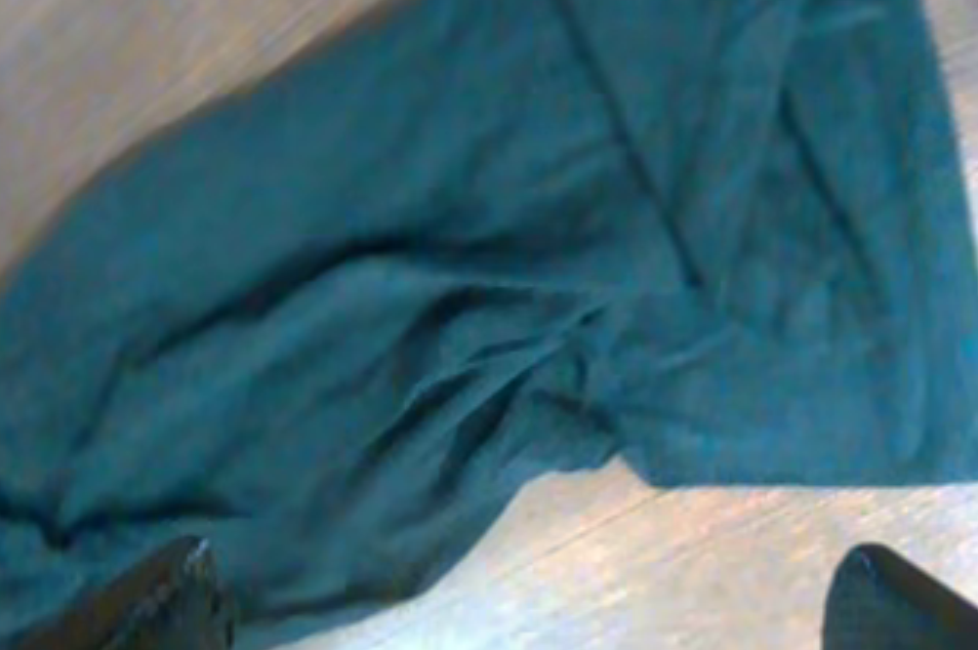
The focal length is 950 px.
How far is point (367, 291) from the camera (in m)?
0.42
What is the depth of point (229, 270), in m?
0.44
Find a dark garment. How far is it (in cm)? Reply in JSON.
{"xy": [563, 235], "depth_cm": 39.3}
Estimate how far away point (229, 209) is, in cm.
43.7
